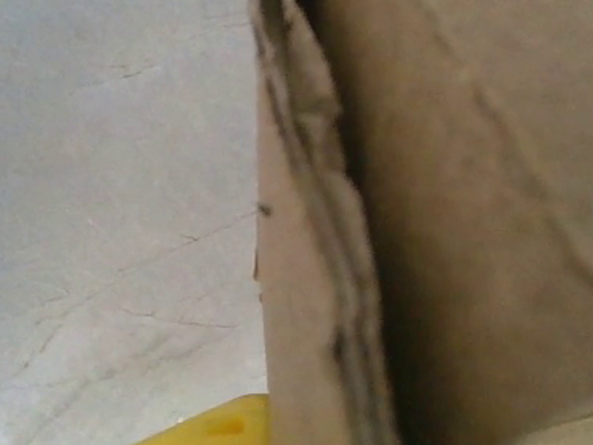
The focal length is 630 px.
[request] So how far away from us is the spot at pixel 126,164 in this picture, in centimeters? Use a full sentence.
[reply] Relative to the camera, the spot at pixel 126,164 sits at a depth of 26.9 cm.
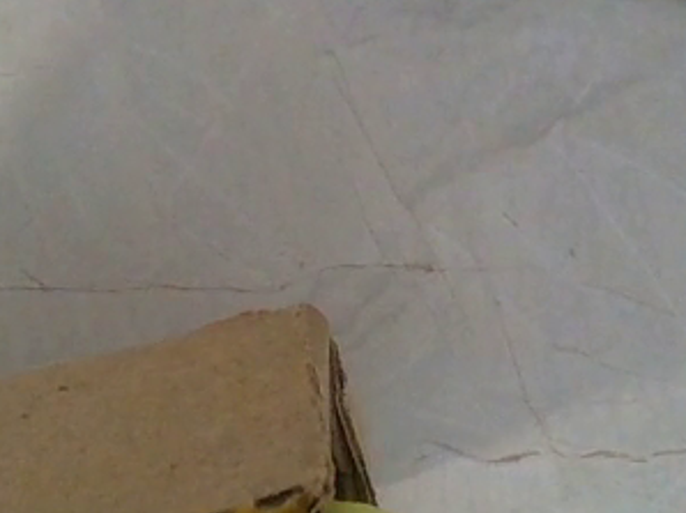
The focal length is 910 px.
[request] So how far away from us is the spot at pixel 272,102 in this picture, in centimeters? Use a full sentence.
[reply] Relative to the camera, the spot at pixel 272,102 sits at a depth of 21.9 cm.
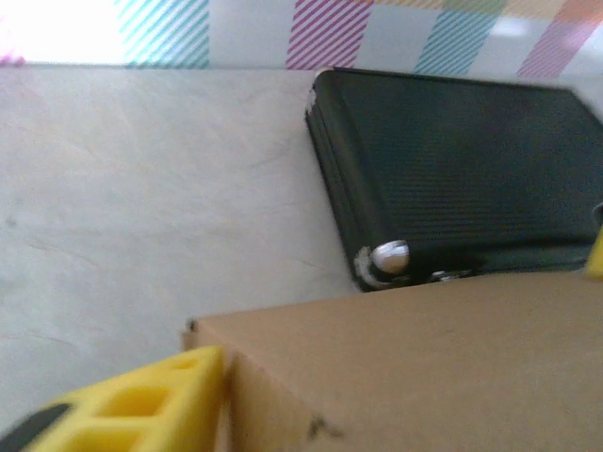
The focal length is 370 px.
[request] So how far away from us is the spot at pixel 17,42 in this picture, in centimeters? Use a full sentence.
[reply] Relative to the camera, the spot at pixel 17,42 sits at a depth of 34.2 cm.
